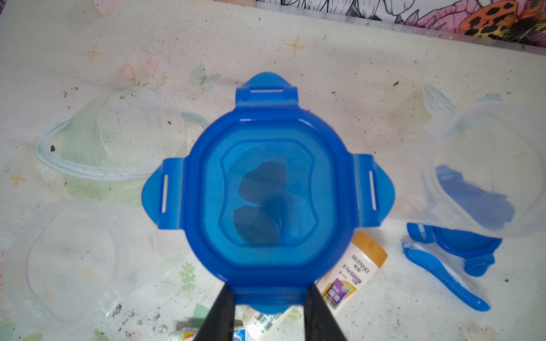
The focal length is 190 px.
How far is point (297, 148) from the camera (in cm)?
9.5
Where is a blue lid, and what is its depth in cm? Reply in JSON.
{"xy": [247, 212], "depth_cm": 9.2}
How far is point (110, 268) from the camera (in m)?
0.27
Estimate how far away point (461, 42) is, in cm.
27.9
